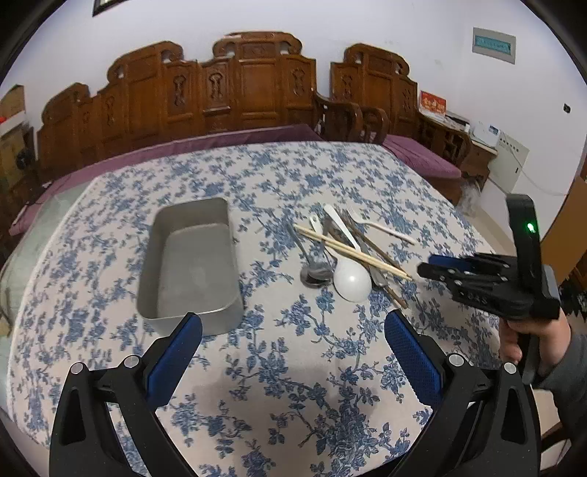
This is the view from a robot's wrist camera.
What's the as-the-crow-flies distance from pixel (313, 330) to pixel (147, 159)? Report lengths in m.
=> 1.118
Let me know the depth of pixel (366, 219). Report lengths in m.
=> 0.413
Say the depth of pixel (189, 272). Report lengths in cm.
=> 30.1
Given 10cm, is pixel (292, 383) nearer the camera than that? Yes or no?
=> no
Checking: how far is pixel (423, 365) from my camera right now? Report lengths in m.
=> 0.070
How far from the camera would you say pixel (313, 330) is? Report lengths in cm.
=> 25.5
